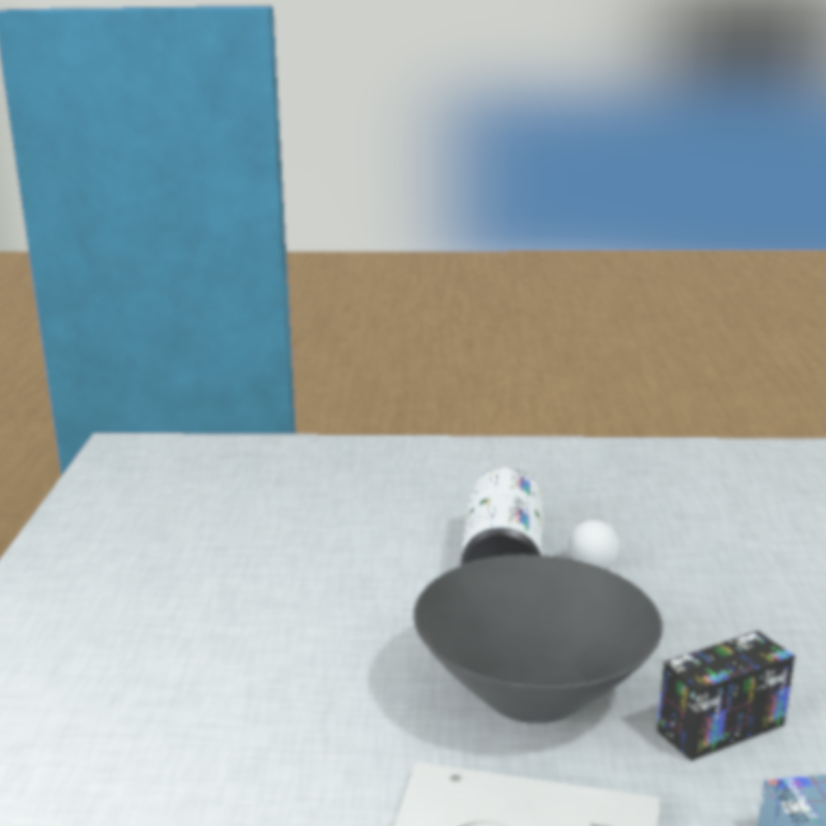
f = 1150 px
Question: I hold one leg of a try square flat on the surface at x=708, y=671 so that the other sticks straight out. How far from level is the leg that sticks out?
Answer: 89 degrees

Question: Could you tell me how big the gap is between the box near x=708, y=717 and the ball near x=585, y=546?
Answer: 0.184 m

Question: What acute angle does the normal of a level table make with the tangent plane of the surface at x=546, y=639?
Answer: 41 degrees

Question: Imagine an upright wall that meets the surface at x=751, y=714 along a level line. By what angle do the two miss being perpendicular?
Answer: 90 degrees

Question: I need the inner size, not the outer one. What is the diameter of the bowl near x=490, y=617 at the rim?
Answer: 0.167 m

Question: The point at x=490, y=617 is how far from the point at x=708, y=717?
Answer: 0.181 m

